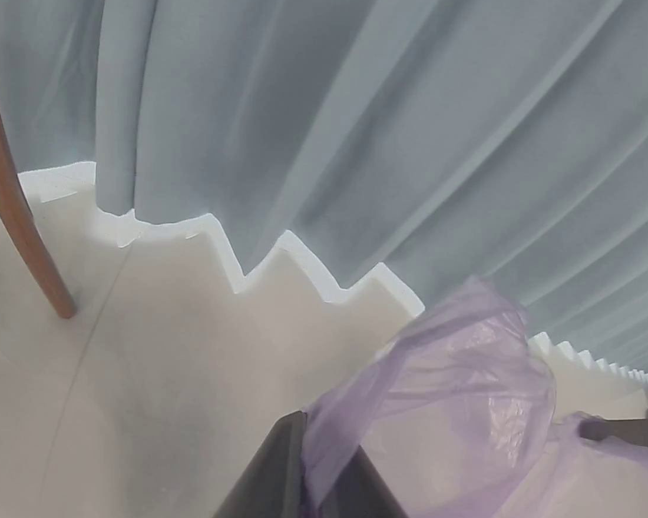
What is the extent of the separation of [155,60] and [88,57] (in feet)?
0.487

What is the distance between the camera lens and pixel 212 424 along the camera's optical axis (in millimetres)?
351

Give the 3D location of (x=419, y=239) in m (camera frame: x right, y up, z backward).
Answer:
(0.187, 0.038, -0.584)

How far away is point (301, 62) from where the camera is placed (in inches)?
11.82

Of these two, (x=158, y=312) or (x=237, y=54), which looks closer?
(x=237, y=54)

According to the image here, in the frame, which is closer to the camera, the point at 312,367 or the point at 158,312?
the point at 158,312

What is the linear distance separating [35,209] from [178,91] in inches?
13.40

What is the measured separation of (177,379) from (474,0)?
0.595 metres

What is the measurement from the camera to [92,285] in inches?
14.47

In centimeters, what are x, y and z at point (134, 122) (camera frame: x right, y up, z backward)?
(-22.6, 16.6, -30.6)

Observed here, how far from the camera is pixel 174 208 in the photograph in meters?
0.439

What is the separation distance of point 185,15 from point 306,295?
0.451m

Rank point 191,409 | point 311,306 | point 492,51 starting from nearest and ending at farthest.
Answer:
point 492,51
point 191,409
point 311,306

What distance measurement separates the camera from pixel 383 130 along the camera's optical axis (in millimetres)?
402

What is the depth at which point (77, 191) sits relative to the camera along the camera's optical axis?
427mm

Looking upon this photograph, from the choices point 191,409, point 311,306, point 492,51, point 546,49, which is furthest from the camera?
point 311,306

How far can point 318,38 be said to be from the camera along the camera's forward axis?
27.5 centimetres

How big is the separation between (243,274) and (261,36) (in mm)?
338

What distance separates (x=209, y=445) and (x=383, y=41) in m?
0.498

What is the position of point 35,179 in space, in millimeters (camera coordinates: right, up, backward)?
(-503, 141, -389)

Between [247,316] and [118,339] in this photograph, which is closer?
[118,339]

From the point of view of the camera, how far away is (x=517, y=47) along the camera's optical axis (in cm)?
26.4

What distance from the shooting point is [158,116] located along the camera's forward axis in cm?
30.7
